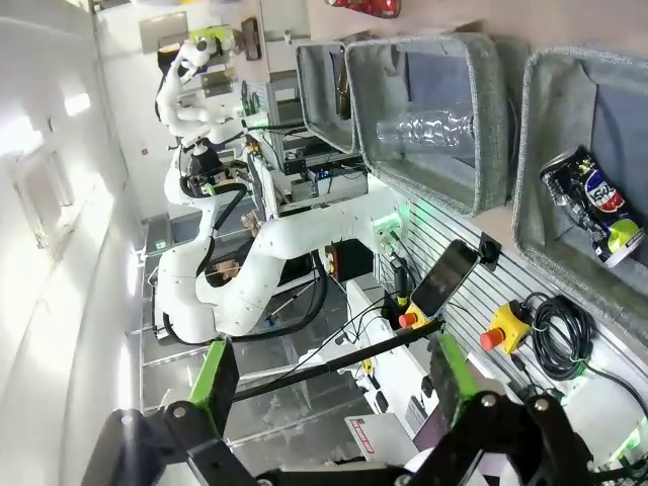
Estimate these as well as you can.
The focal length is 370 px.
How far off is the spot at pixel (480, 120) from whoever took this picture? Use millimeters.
The spot at pixel (480, 120) sits about 346mm away.
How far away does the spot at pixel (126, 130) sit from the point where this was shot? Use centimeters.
The camera is 472.3cm from the spot at pixel (126, 130).
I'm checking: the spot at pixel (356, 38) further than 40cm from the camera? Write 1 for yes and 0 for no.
1
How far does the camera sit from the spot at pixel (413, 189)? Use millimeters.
It's roughly 535mm from the lens.
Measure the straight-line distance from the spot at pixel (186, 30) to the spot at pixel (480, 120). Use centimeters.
It comes to 560.8cm.
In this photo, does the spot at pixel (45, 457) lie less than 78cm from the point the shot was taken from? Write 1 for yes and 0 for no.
0
